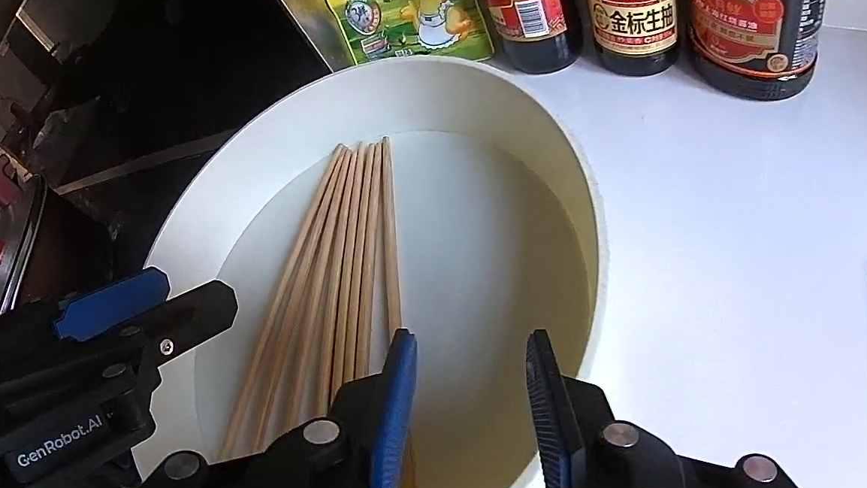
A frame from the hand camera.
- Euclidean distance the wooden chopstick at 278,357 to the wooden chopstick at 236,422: 50 millimeters
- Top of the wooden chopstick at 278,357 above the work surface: 32 millimeters
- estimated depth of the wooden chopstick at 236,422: 235 millimeters
